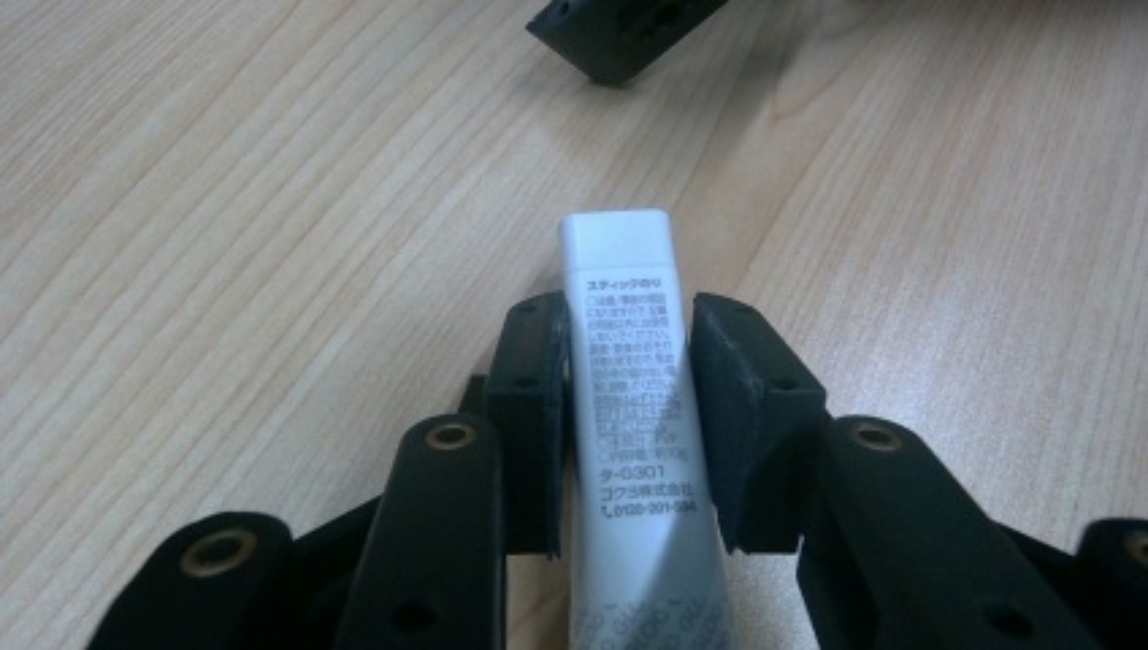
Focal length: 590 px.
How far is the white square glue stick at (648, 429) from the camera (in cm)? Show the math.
Real size ≈ 1.8 cm
Opposite edges: (575, 431), (700, 428)
Size in pixels = √((700 - 575)² + (431 - 428)²) = 125 px
Distance = focal length × real size / size in pixels = 590 × 1.8 / 125 = 8.5 cm
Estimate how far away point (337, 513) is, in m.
0.102
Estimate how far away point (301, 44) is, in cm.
14.8
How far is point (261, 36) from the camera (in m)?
0.149
